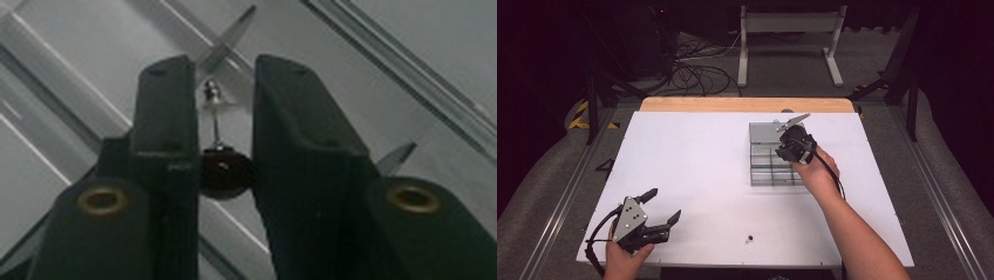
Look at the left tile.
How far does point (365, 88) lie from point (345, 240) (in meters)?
0.093

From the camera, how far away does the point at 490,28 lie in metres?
0.214

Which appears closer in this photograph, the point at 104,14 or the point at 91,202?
the point at 91,202

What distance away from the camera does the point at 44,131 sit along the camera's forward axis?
17.3cm

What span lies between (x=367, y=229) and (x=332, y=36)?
0.095 metres

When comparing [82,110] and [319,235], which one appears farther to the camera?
[82,110]

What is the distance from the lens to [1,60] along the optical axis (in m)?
0.173

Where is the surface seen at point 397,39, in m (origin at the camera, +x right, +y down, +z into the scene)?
(0.049, -0.034, 0.204)

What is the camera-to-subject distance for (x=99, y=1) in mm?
185

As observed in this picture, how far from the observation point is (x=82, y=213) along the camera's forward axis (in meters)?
0.067

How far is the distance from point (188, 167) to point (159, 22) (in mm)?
121

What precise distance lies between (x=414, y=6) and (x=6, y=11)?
0.450ft

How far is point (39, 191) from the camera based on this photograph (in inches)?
6.67

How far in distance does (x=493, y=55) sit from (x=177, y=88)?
0.152m

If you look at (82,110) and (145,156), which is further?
(82,110)

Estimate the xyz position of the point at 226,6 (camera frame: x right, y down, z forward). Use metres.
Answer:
(-0.007, -0.043, 0.190)

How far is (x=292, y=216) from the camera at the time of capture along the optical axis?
0.264ft

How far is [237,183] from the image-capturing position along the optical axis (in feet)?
0.330

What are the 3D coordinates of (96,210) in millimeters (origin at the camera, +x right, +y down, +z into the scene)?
(-18, 8, 68)

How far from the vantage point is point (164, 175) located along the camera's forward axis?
7.5 cm

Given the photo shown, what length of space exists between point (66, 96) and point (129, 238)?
0.123m
